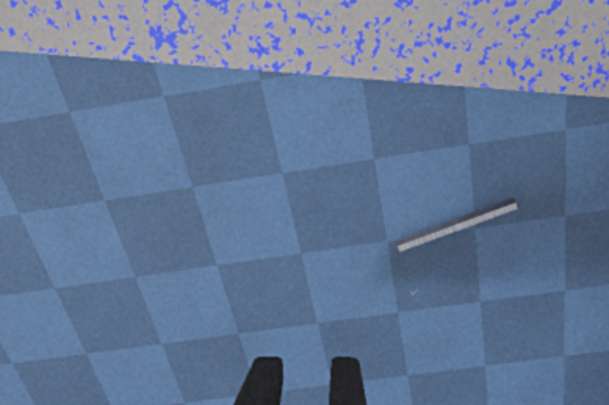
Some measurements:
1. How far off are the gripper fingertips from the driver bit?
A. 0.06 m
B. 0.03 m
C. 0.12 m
A
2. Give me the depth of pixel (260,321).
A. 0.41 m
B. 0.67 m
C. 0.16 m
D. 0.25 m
C
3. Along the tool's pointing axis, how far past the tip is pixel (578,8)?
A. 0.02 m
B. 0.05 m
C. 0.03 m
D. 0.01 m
C
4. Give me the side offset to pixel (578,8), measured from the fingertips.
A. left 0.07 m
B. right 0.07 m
B
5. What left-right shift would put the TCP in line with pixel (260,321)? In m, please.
Left 0.02 m
